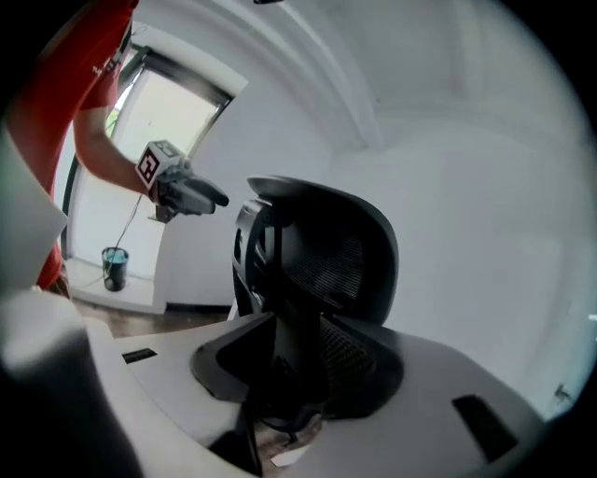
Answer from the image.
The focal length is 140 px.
1. Point column 173, row 266 or point column 369, row 171: which one is farther away from the camera?
point column 369, row 171
2. Going by depth from the camera, is point column 246, row 119 the nearer one relative to point column 203, row 278?
Yes.
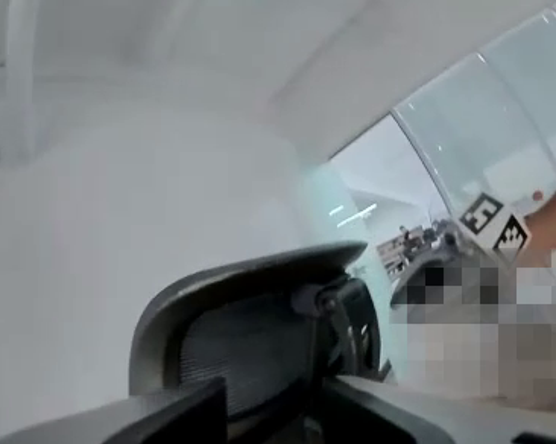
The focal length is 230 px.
3. Point column 451, row 91 or point column 360, row 87: which one is farther away from the camera?
point column 360, row 87
4. Going by depth from the camera, is point column 360, row 130 the nearer one relative to point column 420, row 84?
No.
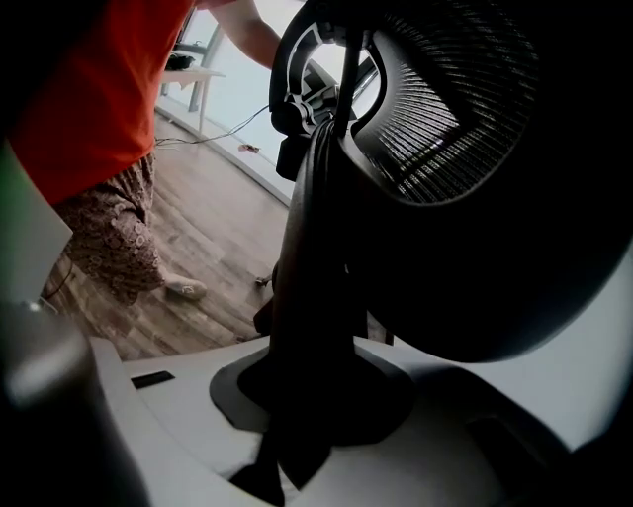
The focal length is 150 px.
5. Point column 190, row 340 or point column 234, row 168: which one is farther away from the camera?
point column 234, row 168
6. Going by depth from the camera, is point column 263, row 224 the nearer one relative to point column 207, row 256?
No.
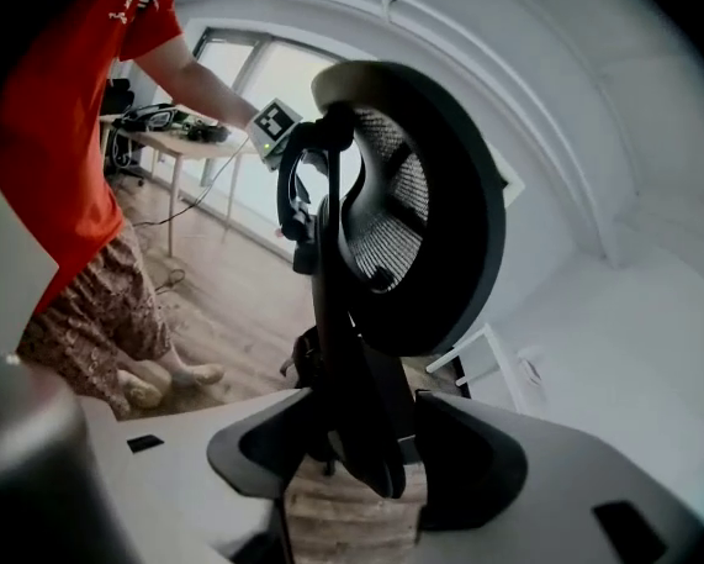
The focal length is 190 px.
7. Point column 220, row 210 or point column 509, row 222: which one is farther away from the camera?
point column 220, row 210
8. Going by depth from the camera, is point column 244, row 360 the nearer one relative to point column 205, row 363?
No.
